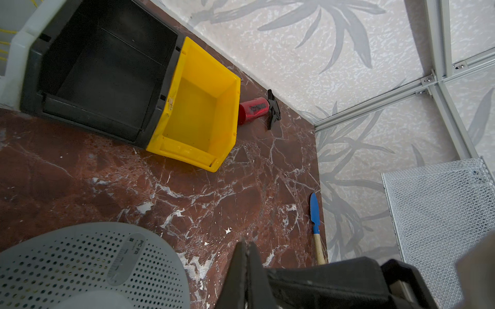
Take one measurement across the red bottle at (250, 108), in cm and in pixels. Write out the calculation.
Actual size ≈ 4.3 cm
Edge pixels: (247, 101), (255, 118)
Apparent size = √((255 − 247)² + (118 − 101)²) = 19 px
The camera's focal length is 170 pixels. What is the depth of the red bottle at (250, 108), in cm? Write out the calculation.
Distance = focal length × actual size / apparent size = 170 × 4.3 / 19 = 38.5 cm
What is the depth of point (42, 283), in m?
0.143
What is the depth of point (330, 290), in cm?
9.7
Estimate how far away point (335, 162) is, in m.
0.702
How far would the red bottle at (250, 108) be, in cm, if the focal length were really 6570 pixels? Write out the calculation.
Distance = focal length × actual size / apparent size = 6570 × 4.3 / 19 = 1486.9 cm
